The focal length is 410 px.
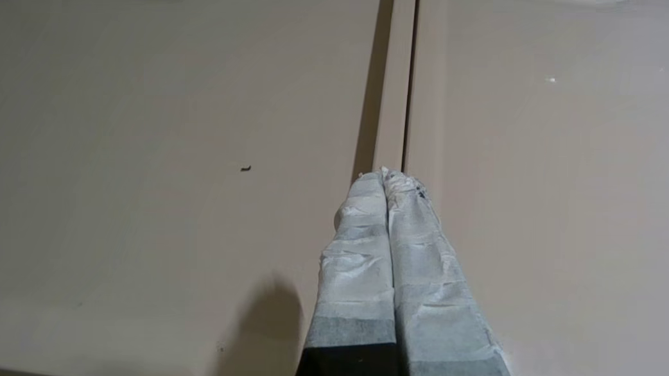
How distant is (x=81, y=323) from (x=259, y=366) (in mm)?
98

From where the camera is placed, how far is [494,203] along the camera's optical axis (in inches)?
9.99

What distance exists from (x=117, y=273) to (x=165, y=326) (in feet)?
0.143

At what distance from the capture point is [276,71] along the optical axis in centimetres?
30.2

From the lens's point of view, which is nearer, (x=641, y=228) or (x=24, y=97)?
(x=641, y=228)

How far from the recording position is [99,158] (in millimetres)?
268

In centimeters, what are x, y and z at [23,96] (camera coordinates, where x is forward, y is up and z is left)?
(29.1, 6.3, 21.3)

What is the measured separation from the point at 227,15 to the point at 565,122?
0.263 meters

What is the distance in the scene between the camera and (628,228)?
0.803 ft

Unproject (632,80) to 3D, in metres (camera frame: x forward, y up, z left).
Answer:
(0.300, 0.080, -0.221)

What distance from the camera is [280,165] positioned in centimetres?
26.6

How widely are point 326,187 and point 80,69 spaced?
196 millimetres

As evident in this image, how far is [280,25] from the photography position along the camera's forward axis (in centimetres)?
32.3

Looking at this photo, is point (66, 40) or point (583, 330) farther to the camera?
point (66, 40)

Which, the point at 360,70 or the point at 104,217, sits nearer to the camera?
the point at 104,217

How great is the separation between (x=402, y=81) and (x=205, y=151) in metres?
0.145

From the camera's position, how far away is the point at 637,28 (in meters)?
0.325

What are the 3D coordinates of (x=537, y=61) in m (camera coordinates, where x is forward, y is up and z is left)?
(0.308, 0.095, -0.153)

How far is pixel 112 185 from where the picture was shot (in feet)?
0.849

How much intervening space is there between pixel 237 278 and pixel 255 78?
14.5 cm

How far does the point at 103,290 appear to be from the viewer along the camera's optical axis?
22.9 centimetres
